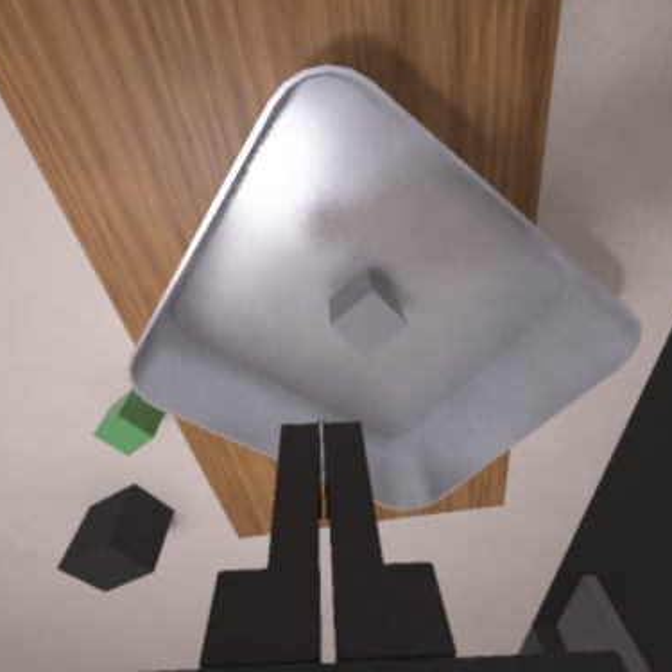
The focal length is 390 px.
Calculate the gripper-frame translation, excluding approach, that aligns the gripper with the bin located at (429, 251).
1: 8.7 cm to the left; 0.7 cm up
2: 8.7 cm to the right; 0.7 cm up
2
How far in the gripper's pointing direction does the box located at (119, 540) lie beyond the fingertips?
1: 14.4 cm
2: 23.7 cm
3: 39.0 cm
1
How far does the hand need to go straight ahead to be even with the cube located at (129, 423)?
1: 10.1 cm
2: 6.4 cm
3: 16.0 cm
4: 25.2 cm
3
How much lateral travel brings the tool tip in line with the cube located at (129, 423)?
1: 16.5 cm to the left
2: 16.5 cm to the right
1
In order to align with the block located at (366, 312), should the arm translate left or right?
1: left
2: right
2
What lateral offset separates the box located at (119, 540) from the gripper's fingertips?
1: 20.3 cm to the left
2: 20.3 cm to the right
1
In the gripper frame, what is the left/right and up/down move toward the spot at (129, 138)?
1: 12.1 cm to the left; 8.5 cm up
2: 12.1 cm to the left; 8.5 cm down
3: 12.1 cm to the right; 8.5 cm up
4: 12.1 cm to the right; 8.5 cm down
1
